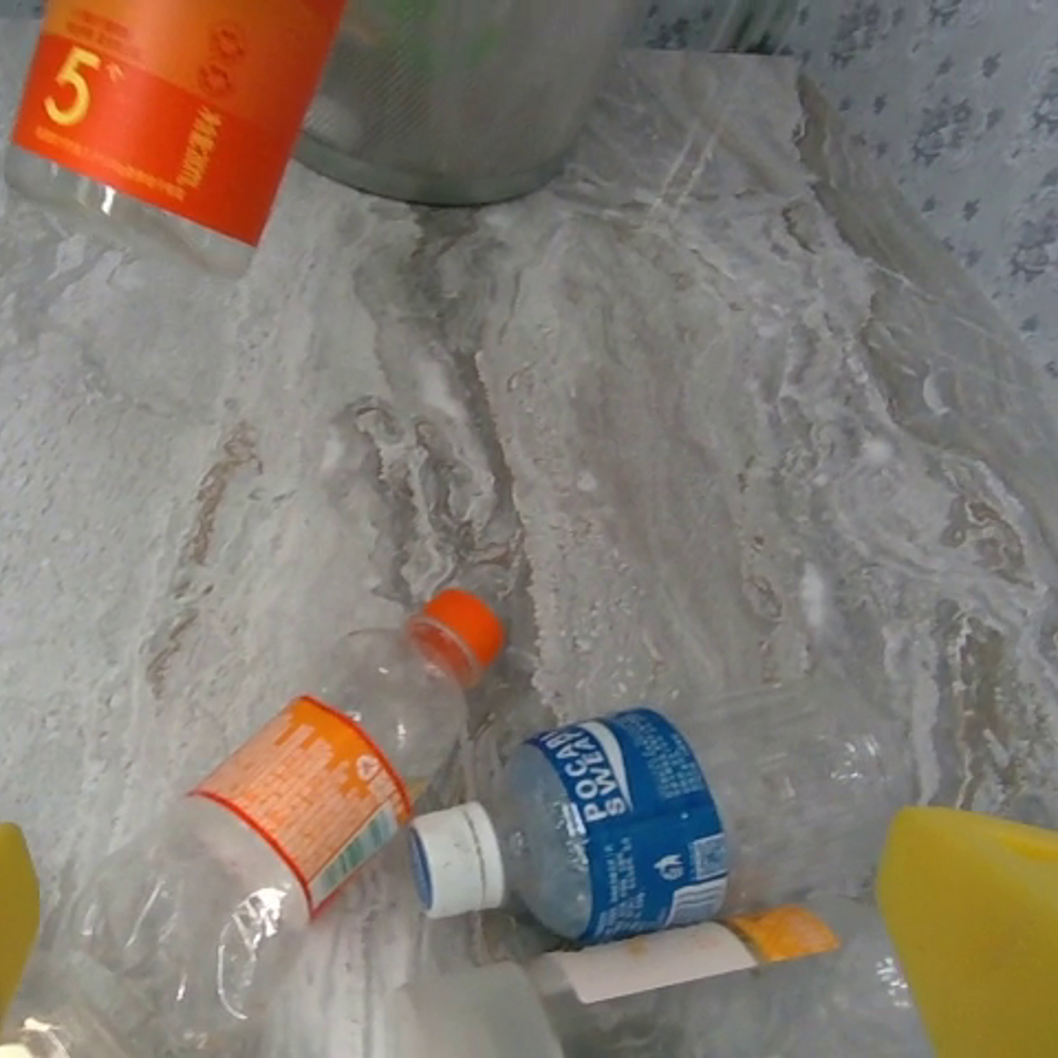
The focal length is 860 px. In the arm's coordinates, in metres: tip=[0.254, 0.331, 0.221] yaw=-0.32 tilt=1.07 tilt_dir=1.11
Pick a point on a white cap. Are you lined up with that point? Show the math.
White cap: pixel (457, 860)
Spot straight below the gripper: (293, 1027)
Error right in the image ~ 0.040 m
Error up in the image ~ 0.039 m
Image right, in the arm's axes = (cos(yaw), sin(yaw)) = (cos(-0.32), sin(-0.32)) = (0.949, -0.315)
Image up, in the arm's axes = (-sin(yaw), cos(yaw)) = (0.315, 0.949)
Move = error right * image right + error up * image up = 0.040 * (0.949, -0.315) + 0.039 * (0.315, 0.949) = (0.050, 0.024) m
Goal = tip + move = (0.254, 0.331) + (0.050, 0.024) = (0.304, 0.355) m
Length of the move = sqrt(0.050**2 + 0.024**2) = 0.055 m
Lined up (within 0.02 m)? 0.055 >= 0.02, so no
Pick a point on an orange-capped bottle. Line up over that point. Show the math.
Orange-capped bottle: pixel (164, 109)
Spot straight below the gripper: (293, 1027)
Error right in the image ~ -0.056 m
Error up in the image ~ 0.148 m
Image right, in the arm's axes = (cos(yaw), sin(yaw)) = (cos(-0.32), sin(-0.32)) = (0.949, -0.315)
Image up, in the arm's axes = (-sin(yaw), cos(yaw)) = (0.315, 0.949)
Move = error right * image right + error up * image up = -0.056 * (0.949, -0.315) + 0.148 * (0.315, 0.949) = (-0.007, 0.158) m
Goal = tip + move = (0.254, 0.331) + (-0.007, 0.158) = (0.247, 0.489) m
Length of the move = sqrt((-0.007)**2 + 0.158**2) = 0.158 m
Lined up before the move (within 0.02 m)? 0.158 >= 0.02, so no
